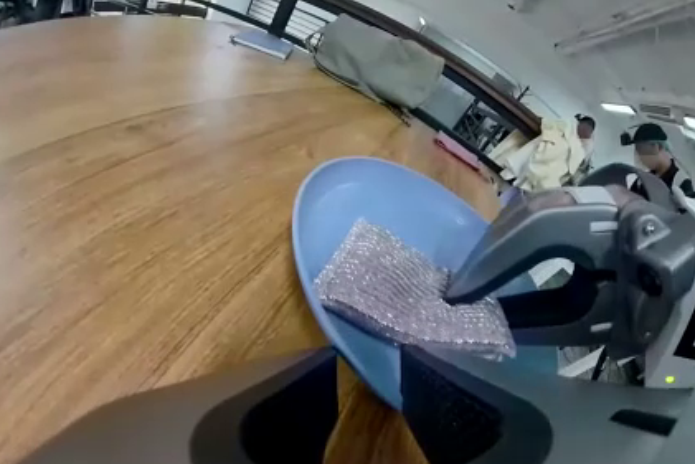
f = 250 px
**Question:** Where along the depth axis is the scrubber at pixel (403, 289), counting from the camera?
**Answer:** 5.8 inches.

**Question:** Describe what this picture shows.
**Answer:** A gripper presses a shiny, silvery scrubbing pad against a tilted blue plate over a wooden table, with people and other items in the background.

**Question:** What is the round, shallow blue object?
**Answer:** It is a plate.

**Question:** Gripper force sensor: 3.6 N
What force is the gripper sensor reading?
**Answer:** The gripper force sensor reads 3.6 N.

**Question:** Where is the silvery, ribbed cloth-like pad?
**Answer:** On the blue plate

